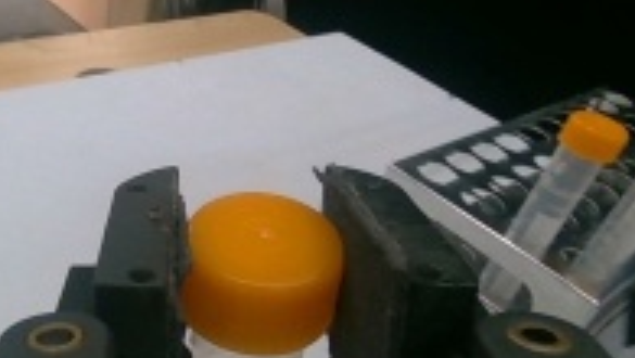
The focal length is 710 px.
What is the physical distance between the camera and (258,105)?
1.678ft

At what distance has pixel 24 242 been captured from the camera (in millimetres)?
320

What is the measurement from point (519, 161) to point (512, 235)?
76 millimetres

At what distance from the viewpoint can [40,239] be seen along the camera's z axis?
1.067 feet

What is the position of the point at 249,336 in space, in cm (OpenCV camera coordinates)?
(-0.9, 2.1, 9.4)

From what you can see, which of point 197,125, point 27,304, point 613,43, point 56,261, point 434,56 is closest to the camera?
point 27,304

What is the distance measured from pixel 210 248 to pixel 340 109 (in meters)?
0.450

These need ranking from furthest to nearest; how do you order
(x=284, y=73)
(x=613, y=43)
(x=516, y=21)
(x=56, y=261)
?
(x=516, y=21) > (x=613, y=43) > (x=284, y=73) > (x=56, y=261)

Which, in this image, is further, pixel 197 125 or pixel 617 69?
pixel 617 69

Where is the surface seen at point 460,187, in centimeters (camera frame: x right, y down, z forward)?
(6.2, 0.4, 33.5)

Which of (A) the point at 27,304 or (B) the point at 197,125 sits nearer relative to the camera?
(A) the point at 27,304

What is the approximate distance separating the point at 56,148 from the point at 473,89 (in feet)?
3.255

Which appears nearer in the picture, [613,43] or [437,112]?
[437,112]

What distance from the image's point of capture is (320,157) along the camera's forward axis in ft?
1.555

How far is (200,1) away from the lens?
5.381 ft

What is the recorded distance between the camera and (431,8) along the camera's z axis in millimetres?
1313

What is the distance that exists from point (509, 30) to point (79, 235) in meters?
1.001

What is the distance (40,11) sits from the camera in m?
2.191

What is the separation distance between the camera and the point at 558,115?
443mm

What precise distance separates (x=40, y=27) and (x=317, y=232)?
7.256 feet

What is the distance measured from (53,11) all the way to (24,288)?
2.143m

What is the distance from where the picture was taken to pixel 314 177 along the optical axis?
0.451 meters

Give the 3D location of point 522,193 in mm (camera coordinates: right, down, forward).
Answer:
(91, 7, 346)
